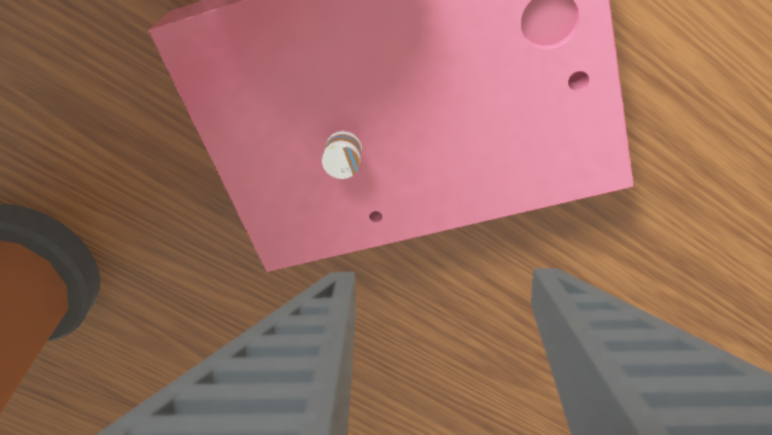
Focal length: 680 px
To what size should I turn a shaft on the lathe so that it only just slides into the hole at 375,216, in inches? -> 0.3
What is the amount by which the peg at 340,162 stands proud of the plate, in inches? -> 0.6
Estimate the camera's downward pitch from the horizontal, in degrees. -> 58
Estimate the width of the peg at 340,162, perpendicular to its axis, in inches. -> 0.7
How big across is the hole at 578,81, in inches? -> 0.4
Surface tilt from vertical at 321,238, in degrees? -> 90
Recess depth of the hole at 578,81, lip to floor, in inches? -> 0.4
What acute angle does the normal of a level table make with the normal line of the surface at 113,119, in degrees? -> 0
